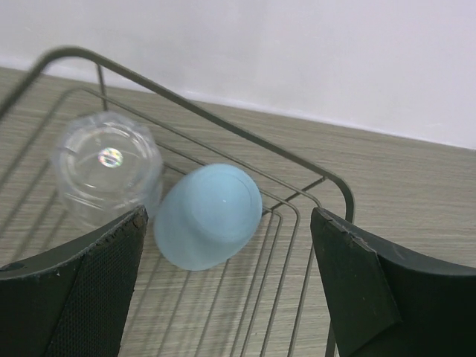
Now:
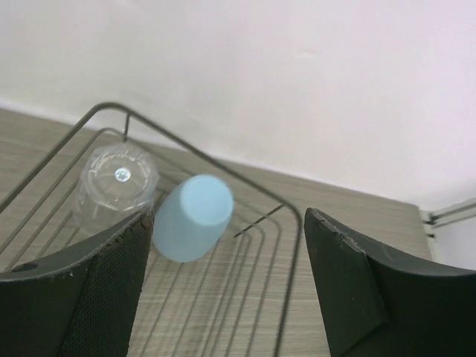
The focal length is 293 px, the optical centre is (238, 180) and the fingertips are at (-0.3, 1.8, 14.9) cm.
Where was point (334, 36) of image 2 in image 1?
out of view
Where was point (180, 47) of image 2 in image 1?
out of view
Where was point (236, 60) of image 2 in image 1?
out of view
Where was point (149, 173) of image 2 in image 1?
[148, 152]
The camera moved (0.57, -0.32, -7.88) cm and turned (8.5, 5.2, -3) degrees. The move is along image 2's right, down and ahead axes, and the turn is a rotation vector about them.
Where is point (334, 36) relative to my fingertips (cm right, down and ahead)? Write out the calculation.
In image 1: out of view, so can't triangulate
Estimated depth ≈ 27.9 cm
Right of the camera ≈ 9.2 cm
Down from the camera ≈ -13.9 cm
Offset = (right, down, depth) − fingertips = (9.2, -13.9, 27.9) − (-0.3, 1.8, 14.9) = (9.5, -15.7, 13.0) cm
Between the fingers? no
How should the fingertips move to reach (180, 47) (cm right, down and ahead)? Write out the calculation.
In image 1: out of view, so can't triangulate
Estimated depth ≈ 29.3 cm
Right of the camera = (x − centre x) × depth ÷ focal length = (180 − 238) × 29.3 ÷ 293 = -5.8 cm
Down from the camera = (y − centre y) × depth ÷ focal length = (47 − 180) × 29.3 ÷ 293 = -13.3 cm
Offset = (right, down, depth) − fingertips = (-5.8, -13.3, 29.3) − (-0.3, 1.8, 14.9) = (-5.5, -15.1, 14.4) cm
Between the fingers? no
